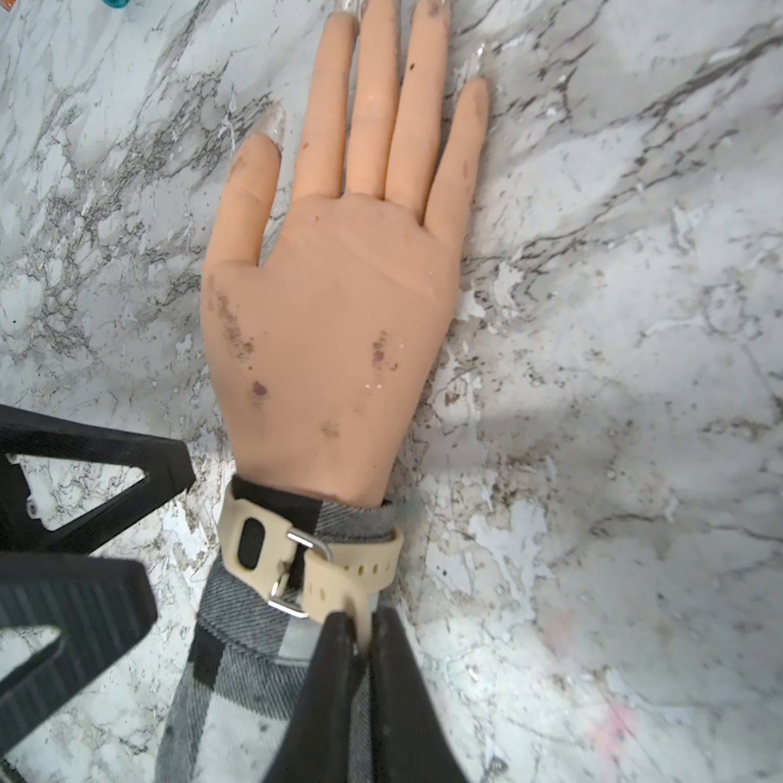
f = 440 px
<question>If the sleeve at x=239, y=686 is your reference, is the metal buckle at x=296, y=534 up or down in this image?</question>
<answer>up</answer>
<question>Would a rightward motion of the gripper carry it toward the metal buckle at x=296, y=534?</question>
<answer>no</answer>
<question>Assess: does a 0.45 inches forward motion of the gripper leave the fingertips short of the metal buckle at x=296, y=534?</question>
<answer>yes</answer>
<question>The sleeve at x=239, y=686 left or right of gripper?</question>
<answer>left</answer>
